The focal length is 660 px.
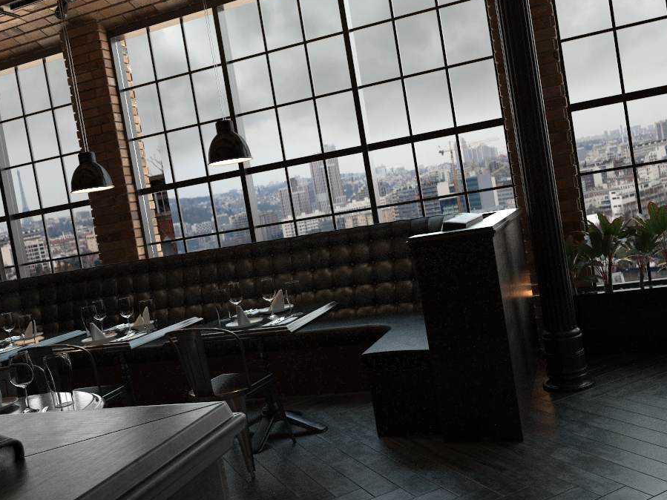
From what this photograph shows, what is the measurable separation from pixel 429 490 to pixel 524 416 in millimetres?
884

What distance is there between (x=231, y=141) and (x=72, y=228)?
3.70 metres

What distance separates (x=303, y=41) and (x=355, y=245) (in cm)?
198

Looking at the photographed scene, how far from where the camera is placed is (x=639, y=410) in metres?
3.64

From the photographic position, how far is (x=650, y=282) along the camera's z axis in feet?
16.2

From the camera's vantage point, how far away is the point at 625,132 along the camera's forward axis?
5.13 meters

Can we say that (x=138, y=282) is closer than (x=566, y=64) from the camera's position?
No

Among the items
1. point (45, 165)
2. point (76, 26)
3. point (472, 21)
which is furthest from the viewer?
point (45, 165)

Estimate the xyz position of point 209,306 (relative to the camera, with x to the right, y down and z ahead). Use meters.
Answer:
(-1.09, 0.49, 5.83)

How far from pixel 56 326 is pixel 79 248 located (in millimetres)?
991

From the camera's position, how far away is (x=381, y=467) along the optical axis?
136 inches

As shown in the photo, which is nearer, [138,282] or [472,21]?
[472,21]

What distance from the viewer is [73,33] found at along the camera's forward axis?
21.5 feet

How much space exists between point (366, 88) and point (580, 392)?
3133 millimetres

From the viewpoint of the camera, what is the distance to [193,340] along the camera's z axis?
363 cm

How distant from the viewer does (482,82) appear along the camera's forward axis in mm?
5455

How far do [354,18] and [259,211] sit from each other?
1.97m

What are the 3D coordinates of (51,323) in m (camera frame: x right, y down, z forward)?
(-2.74, 0.71, 6.44)

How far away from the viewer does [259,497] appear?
3.34 meters

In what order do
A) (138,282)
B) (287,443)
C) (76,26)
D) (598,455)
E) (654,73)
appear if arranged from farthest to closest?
(76,26) → (138,282) → (654,73) → (287,443) → (598,455)

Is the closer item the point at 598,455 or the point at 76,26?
the point at 598,455

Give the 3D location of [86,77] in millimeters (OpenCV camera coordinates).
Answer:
(-2458, -1717, 6549)

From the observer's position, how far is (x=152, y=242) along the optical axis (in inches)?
265
